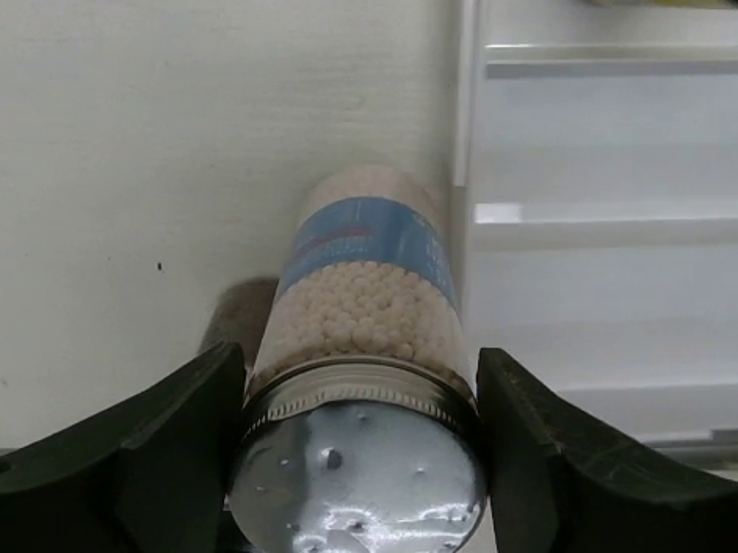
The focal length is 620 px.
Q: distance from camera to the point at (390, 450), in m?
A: 0.114 meters
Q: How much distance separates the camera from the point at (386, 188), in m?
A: 0.235 meters
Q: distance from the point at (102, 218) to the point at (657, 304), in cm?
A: 28.5 centimeters
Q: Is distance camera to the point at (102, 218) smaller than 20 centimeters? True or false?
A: false
